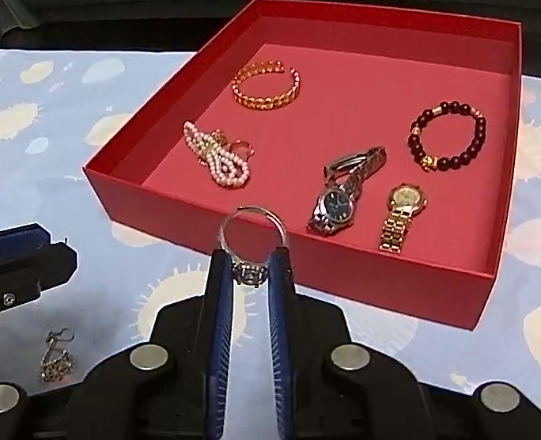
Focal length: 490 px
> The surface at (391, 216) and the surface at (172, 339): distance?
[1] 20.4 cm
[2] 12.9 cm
1
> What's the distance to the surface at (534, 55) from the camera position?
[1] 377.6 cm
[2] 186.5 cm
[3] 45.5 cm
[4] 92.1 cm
4
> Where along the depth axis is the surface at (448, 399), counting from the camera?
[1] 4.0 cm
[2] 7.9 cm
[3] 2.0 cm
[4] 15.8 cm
2
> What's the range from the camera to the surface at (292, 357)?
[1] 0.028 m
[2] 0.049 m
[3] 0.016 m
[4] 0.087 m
4
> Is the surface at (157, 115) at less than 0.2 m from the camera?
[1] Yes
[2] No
2
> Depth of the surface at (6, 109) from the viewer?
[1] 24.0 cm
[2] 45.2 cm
2
